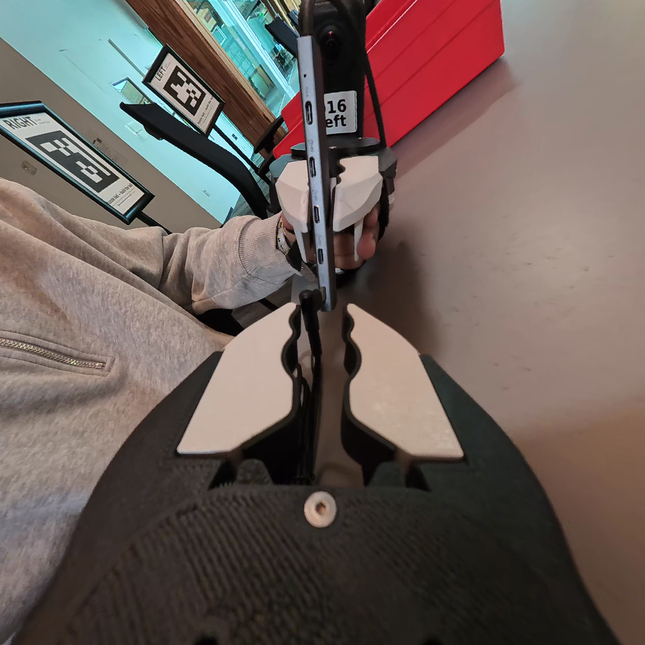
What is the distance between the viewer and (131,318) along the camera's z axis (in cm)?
27.4

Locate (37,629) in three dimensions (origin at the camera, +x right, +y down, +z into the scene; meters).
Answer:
(-0.042, 0.045, 0.040)

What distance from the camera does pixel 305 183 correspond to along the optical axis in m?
0.156

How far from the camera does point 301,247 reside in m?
0.189

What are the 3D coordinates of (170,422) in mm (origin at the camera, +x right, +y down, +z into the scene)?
(-39, 26, 70)

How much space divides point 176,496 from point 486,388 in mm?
154

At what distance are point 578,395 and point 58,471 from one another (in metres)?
0.322

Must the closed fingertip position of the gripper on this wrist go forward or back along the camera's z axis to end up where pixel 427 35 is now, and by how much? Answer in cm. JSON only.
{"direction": "forward", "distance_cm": 13.6}

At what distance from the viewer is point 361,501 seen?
52 mm

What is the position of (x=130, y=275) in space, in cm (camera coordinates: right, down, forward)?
(-22.2, -5.4, 31.3)

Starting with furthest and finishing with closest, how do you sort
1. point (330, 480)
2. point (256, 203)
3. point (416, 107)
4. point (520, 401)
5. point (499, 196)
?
point (256, 203), point (416, 107), point (499, 196), point (330, 480), point (520, 401)

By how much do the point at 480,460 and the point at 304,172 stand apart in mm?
178

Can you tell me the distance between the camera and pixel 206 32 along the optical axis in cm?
137.1

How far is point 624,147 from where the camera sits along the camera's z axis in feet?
0.555

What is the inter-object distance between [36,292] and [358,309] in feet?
0.992

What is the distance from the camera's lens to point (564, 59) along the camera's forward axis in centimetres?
24.2

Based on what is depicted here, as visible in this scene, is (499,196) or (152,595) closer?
(152,595)

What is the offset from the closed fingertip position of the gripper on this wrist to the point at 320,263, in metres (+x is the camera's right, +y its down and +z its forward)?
(-0.001, -0.026, 0.008)

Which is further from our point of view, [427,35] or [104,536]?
[427,35]

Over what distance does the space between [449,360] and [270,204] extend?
3.991ft

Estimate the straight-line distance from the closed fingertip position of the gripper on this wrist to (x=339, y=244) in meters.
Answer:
0.103

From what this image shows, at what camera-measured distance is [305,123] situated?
123 millimetres

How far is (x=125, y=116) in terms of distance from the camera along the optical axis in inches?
135.35

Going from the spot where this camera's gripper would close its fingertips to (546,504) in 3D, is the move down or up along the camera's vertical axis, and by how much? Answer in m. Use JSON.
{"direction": "down", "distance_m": 0.045}

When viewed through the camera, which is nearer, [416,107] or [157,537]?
[157,537]

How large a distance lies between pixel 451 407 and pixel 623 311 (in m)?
0.124

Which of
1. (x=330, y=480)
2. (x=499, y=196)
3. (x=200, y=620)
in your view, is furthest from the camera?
(x=499, y=196)
